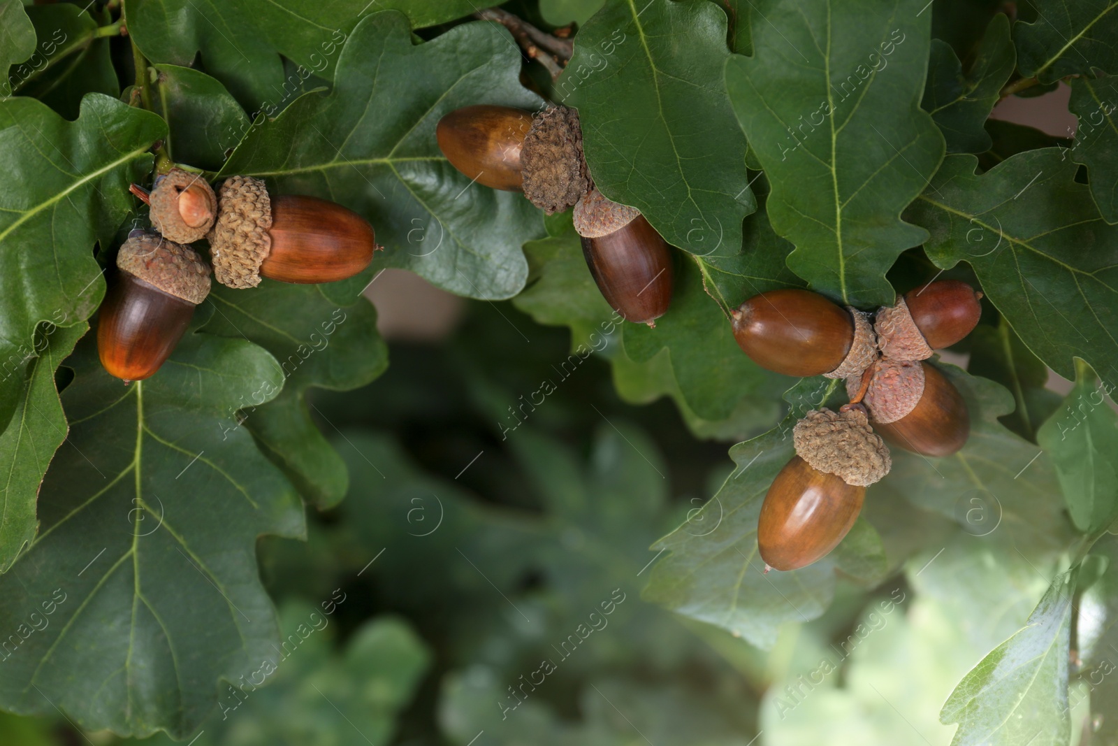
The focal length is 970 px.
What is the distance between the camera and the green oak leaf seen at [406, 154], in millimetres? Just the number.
176
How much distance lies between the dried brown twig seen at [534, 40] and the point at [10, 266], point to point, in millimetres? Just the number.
97
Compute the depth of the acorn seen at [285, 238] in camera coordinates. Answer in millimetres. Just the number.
165
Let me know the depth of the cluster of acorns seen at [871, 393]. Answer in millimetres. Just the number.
168
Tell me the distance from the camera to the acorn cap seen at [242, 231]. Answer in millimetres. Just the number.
163
